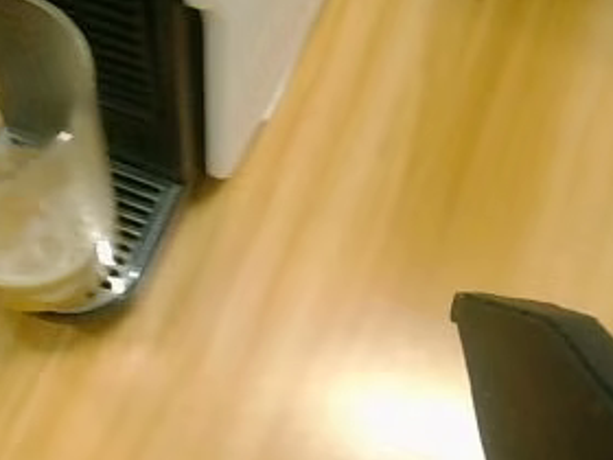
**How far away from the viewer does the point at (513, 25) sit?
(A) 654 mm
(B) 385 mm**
(B) 385 mm

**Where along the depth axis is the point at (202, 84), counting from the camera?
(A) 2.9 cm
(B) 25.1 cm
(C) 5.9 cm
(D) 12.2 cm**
(B) 25.1 cm

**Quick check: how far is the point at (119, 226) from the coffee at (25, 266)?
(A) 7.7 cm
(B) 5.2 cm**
(B) 5.2 cm

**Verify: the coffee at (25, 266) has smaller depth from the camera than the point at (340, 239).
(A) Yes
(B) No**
(A) Yes

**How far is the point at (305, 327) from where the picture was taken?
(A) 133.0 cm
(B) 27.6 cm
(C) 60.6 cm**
(B) 27.6 cm

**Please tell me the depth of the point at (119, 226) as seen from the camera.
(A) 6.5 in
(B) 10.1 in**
(B) 10.1 in

